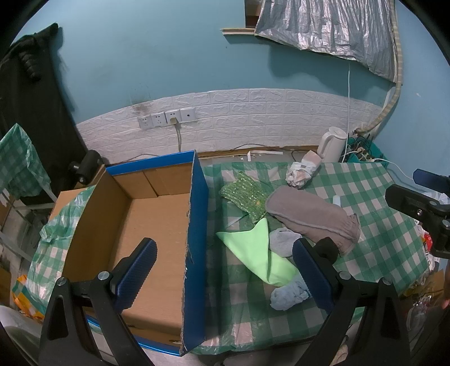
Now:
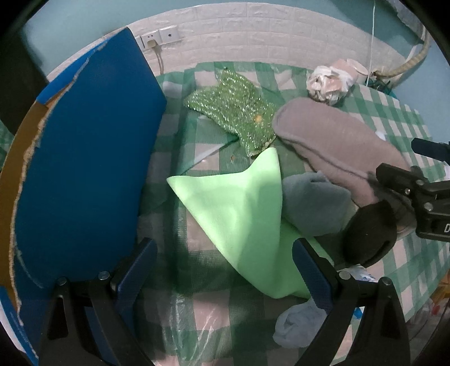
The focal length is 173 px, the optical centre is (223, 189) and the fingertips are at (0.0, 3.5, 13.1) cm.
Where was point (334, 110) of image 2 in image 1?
[299, 192]
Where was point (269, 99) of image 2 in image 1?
[264, 189]
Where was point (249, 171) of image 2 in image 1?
[253, 229]
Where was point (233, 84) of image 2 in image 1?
[244, 182]
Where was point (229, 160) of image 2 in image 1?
[243, 225]
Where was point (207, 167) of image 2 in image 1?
[234, 228]
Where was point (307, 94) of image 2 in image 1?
[286, 183]
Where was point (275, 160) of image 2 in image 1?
[265, 224]
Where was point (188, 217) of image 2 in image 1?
[226, 250]
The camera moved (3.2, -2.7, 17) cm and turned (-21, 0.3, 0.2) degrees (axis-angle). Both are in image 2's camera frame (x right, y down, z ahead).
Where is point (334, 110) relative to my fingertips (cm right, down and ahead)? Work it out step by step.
In image 1: (299, 192)
Lens distortion: too large to triangulate
Estimated depth ≈ 15.8 cm
Right of the camera ≈ 13.1 cm
Down from the camera ≈ -9.4 cm
Offset = (right, down, depth) − fingertips = (13.1, -9.4, 15.8) − (0.0, 3.5, 13.1) = (13.1, -12.9, 2.7) cm
Between the fingers? no
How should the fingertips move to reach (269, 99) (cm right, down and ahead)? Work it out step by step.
In image 1: (264, 189)
Lens distortion: too large to triangulate
Estimated depth ≈ 19.5 cm
Right of the camera ≈ 5.8 cm
Down from the camera ≈ -11.6 cm
Offset = (right, down, depth) − fingertips = (5.8, -11.6, 19.5) − (0.0, 3.5, 13.1) = (5.8, -15.1, 6.4) cm
Between the fingers? no
